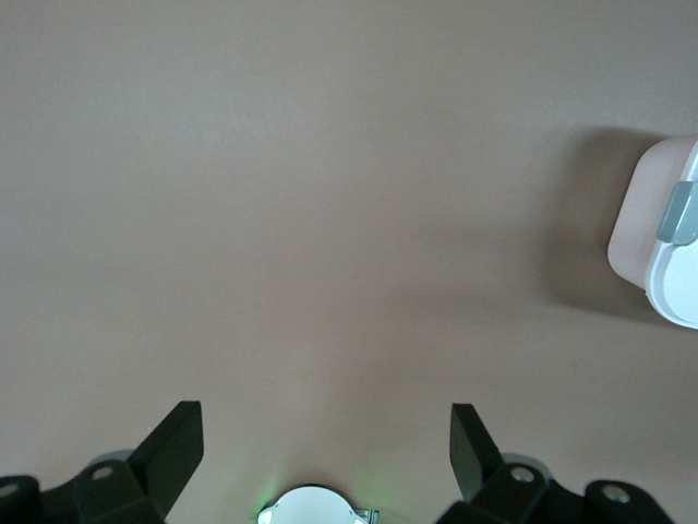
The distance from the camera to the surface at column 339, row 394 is 66 centimetres.
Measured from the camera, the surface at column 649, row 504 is 9 centimetres away.
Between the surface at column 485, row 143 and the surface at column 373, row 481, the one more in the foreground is the surface at column 485, row 143.
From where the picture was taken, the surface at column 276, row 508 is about 70 centimetres away.
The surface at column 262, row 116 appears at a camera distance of 57 centimetres.
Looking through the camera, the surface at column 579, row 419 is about 66 centimetres away.
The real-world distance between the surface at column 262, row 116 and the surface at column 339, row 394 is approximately 43 centimetres.
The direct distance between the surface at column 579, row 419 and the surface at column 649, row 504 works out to 67 centimetres.
